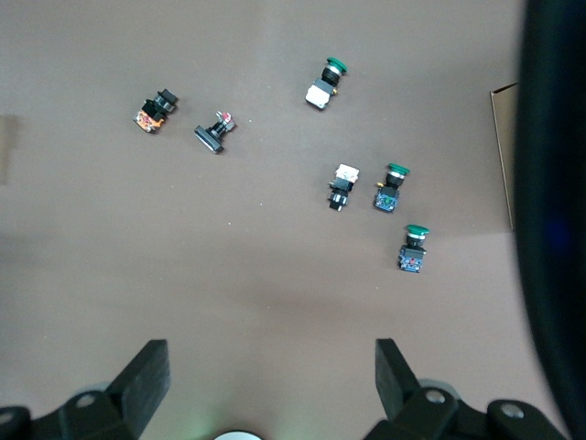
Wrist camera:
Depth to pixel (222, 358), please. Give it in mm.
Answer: 674 mm
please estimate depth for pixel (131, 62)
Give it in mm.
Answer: 609 mm
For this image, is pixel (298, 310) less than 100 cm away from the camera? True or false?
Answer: True
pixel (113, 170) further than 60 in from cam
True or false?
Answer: False
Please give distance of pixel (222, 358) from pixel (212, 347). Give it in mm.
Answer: 29 mm
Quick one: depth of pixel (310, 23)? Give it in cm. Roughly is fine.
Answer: 59 cm
